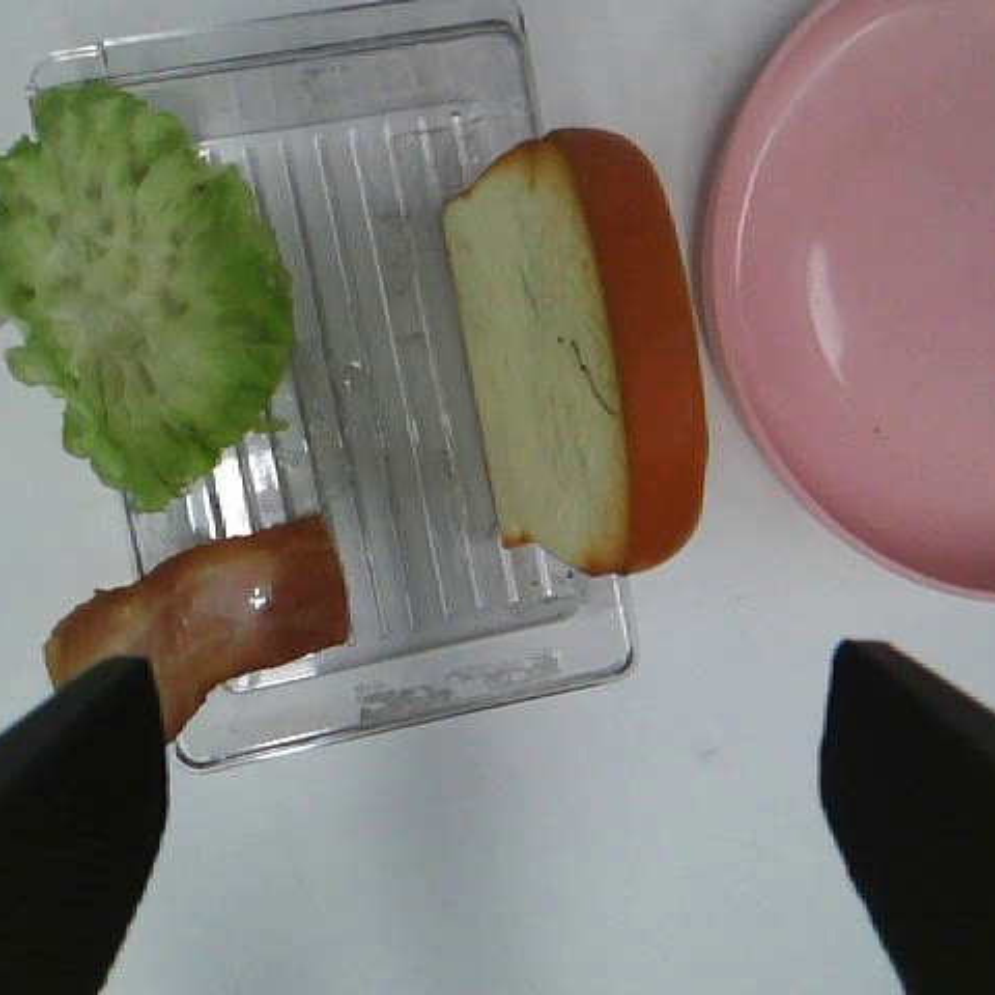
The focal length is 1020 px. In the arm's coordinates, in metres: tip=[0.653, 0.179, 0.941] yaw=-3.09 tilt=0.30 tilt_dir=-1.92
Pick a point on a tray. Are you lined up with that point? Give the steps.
Tray: at (355, 115)
Where the gripper would land: (394, 495)
Offset right in the image ≈ -0.013 m
Offset up in the image ≈ 0.120 m
Image right, in the arm's axes = (cos(yaw), sin(yaw)) = (cos(-3.09), sin(-3.09)) = (-0.999, -0.052)
Image up, in the arm's axes = (-sin(yaw), cos(yaw)) = (0.052, -0.999)
Move = offset right · image right + offset up · image up = -0.013 · (-0.999, -0.052) + 0.120 · (0.052, -0.999) = (0.019, -0.119) m
Goal = tip + move = (0.653, 0.179) + (0.019, -0.119) = (0.672, 0.060) m
Length of the move = √(0.019² + (-0.119)²) = 0.121 m
Lined up (within 0.02 m)? 0.121 ≥ 0.02, so no
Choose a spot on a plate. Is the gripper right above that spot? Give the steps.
Plate: at (931, 226)
Where the gripper would land: (394, 495)
Offset right in the image ≈ 0.178 m
Offset up in the image ≈ 0.090 m
Image right, in the arm's axes = (cos(yaw), sin(yaw)) = (cos(-3.09), sin(-3.09)) = (-0.999, -0.052)
Image up, in the arm's axes = (-sin(yaw), cos(yaw)) = (0.052, -0.999)
Move = offset right · image right + offset up · image up = 0.178 · (-0.999, -0.052) + 0.090 · (0.052, -0.999) = (-0.173, -0.099) m
Goal = tip + move = (0.653, 0.179) + (-0.173, -0.099) = (0.480, 0.080) m
Length of the move = √((-0.173)² + (-0.099)²) = 0.199 m
Lined up (within 0.02 m)? 0.199 ≥ 0.02, so no
